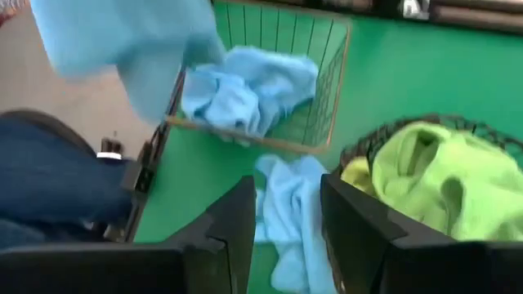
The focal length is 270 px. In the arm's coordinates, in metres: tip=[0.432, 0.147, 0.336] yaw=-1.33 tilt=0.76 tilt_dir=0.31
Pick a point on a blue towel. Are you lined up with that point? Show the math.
Blue towel: pixel (243, 92)
Spot straight below the gripper: (281, 238)
Error right in the image ~ -0.050 m
Error up in the image ~ 0.195 m
Image right, in the arm's axes = (cos(yaw), sin(yaw)) = (cos(-1.33), sin(-1.33)) = (0.238, -0.971)
Image up, in the arm's axes = (-sin(yaw), cos(yaw)) = (0.971, 0.238)
Move = error right * image right + error up * image up = -0.050 * (0.238, -0.971) + 0.195 * (0.971, 0.238) = (0.177, 0.095) m
Goal = tip + move = (0.432, 0.147) + (0.177, 0.095) = (0.609, 0.242) m
Distance to move = sqrt(0.177**2 + 0.095**2) = 0.201 m
Lined up (within 0.02 m)? 0.201 >= 0.02, so no
